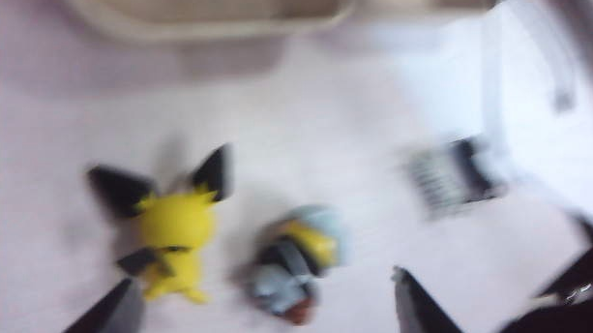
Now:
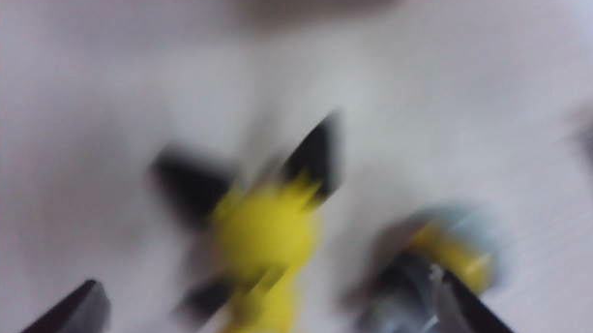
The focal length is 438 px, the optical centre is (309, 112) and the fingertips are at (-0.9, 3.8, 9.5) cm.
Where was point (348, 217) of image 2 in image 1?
[238, 217]
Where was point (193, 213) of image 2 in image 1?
[120, 209]
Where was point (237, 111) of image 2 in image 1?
[153, 139]
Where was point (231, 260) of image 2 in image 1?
[150, 241]
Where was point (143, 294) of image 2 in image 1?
[81, 264]
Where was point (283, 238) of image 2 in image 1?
[190, 227]
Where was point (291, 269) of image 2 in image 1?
[196, 248]
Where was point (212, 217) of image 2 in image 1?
[135, 212]
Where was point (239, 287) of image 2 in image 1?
[156, 259]
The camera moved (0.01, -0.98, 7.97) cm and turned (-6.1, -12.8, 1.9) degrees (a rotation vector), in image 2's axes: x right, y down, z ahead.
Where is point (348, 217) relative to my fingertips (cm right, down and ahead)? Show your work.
Match in image 1: (238, 217)
Lens distortion: small
Without the rotation = (238, 217) rotated by (6.1, 12.8, -1.9) degrees = (340, 168)
Disparity in y = 168 − 217 = -49 px
Pixels from centre = 168 − 112 = 56 px
Depth = (focal length × move down − pixels from centre × move ahead) ÷ disparity = (438 × (-0.98) − 56 × 7.97) ÷ (-49) = (-429.24 − 446.32) ÷ (-49) = -875.56 ÷ (-49) = 17.9 cm
Right of the camera = (x − centre x) × depth ÷ focal length = (348 − 309) × 17.9 ÷ 438 = 1.6 cm
Down from the camera = (y − centre y) × depth ÷ focal length = (217 − 112) × 17.9 ÷ 438 = 4.3 cm
From the fingertips = (right, down, depth) − fingertips = (1.6, 4.3, 17.9) − (-0.9, 3.8, 9.5) = (2.5, 0.5, 8.4) cm
Would the fingertips close on that exact spot? no
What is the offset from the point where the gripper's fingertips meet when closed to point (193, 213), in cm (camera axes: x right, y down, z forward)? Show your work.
Match in image 1: (120, 209)
Lens distortion: small
Without the rotation = (120, 209) rotated by (6.1, 12.8, -1.9) degrees = (232, 160)
Disparity in y = 160 − 213 = -53 px
Pixels from centre = 160 − 112 = 48 px
Depth = (focal length × move down − pixels from centre × move ahead) ÷ disparity = (438 × (-0.98) − 48 × 7.97) ÷ (-53) = (-429.24 − 382.56) ÷ (-53) = -811.8 ÷ (-53) = 15.3 cm
Right of the camera = (x − centre x) × depth ÷ focal length = (193 − 309) × 15.3 ÷ 438 = -4.1 cm
Down from the camera = (y − centre y) × depth ÷ focal length = (213 − 112) × 15.3 ÷ 438 = 3.5 cm
From the fingertips = (right, down, depth) − fingertips = (-4.1, 3.5, 15.3) − (-0.9, 3.8, 9.5) = (-3.2, -0.3, 5.8) cm
Would the fingertips close on that exact spot? no
